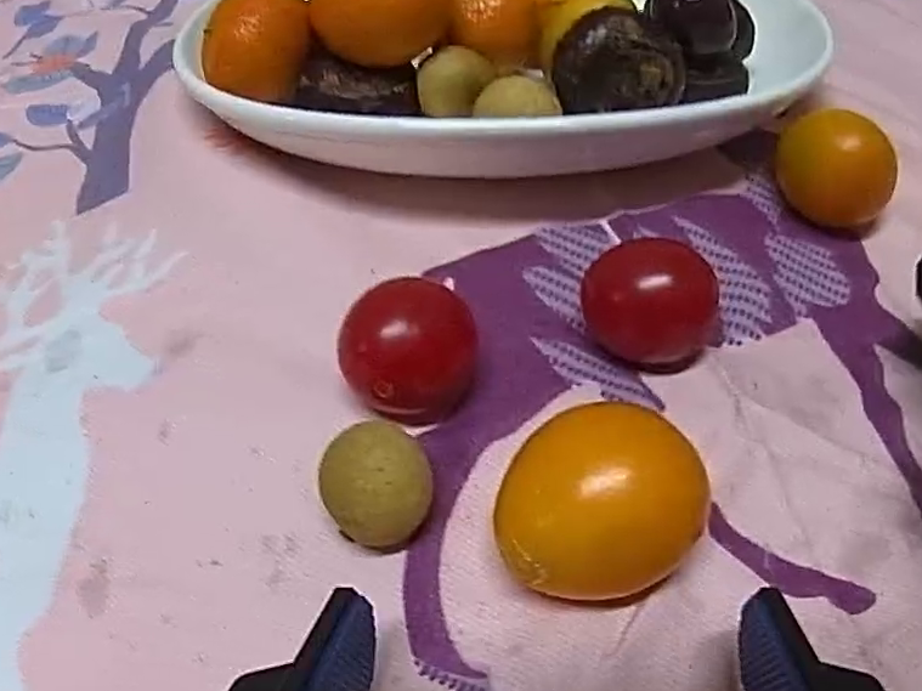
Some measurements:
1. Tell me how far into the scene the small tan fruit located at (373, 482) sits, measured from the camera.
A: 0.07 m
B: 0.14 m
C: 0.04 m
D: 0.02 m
B
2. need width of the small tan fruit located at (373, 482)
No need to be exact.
0.02 m.
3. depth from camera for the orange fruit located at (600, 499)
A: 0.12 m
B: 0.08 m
A
